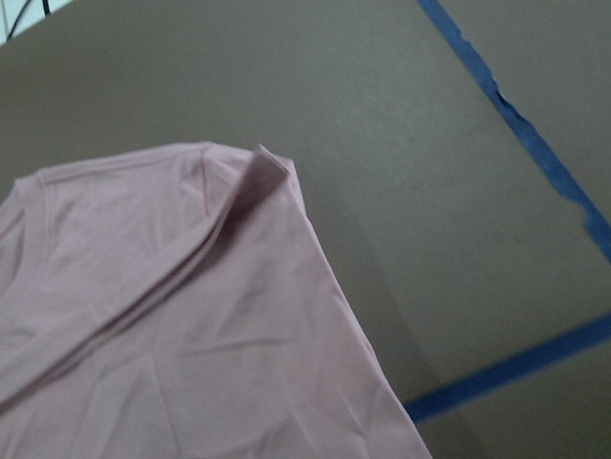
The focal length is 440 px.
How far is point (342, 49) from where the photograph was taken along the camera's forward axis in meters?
0.252

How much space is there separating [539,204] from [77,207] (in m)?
0.257

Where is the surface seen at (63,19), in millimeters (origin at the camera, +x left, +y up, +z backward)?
(179, 153, -324)

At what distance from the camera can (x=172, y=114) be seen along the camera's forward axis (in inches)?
10.75

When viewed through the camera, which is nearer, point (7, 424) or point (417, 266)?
point (417, 266)

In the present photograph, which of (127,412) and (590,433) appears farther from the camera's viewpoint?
(127,412)

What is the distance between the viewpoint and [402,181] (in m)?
0.223

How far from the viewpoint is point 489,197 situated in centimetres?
20.9

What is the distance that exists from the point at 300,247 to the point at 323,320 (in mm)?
39

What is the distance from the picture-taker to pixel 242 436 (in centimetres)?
20.8

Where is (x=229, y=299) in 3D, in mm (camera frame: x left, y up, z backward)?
(39, -37, -226)

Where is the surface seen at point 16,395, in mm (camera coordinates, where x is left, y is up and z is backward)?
(165, -95, -249)

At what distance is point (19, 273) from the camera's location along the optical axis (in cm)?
27.3

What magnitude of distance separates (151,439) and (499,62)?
25.8cm

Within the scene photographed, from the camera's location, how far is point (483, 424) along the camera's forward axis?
185 millimetres

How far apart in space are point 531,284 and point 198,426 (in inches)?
6.67

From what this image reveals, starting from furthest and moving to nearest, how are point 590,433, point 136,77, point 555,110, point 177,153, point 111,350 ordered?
point 136,77 → point 177,153 → point 111,350 → point 555,110 → point 590,433

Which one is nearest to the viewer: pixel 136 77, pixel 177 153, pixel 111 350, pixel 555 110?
pixel 555 110

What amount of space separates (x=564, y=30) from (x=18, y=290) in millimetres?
338

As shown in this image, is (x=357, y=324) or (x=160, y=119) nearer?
(x=357, y=324)

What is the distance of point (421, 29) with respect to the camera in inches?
9.51

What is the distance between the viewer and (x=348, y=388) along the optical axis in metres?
0.202

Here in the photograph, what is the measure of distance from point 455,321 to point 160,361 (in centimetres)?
14.8
